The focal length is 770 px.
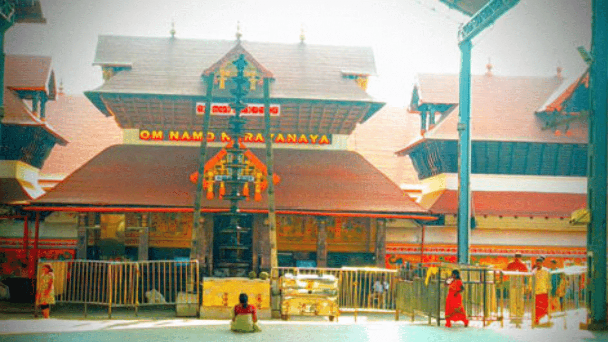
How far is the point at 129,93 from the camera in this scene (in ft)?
90.0

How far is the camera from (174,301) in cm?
2572

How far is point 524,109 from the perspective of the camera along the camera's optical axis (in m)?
31.8

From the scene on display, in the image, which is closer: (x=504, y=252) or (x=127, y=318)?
(x=127, y=318)

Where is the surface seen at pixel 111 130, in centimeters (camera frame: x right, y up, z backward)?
(-950, 198, -3794)

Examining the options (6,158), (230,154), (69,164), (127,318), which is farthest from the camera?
(69,164)

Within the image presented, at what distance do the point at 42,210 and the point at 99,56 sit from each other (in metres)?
7.09

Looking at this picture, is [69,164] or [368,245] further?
[69,164]

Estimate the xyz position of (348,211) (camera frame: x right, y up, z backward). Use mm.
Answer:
(1524, -1363, -26125)

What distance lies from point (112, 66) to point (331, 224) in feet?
34.0

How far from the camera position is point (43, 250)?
28641 millimetres

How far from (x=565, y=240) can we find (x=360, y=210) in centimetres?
941

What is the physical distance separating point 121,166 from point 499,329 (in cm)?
1564

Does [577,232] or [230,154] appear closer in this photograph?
[230,154]

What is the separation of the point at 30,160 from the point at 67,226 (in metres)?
3.63

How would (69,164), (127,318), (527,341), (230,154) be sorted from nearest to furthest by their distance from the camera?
1. (527,341)
2. (127,318)
3. (230,154)
4. (69,164)

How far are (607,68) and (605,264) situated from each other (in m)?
4.66

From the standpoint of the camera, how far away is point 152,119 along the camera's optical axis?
28.9m

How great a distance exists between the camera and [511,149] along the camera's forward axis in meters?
30.1

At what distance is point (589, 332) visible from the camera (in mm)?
17234

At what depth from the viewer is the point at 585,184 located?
30.7 meters

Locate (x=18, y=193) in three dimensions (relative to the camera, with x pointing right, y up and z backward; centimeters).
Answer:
(-1057, -82, -2850)

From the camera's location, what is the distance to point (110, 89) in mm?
27484
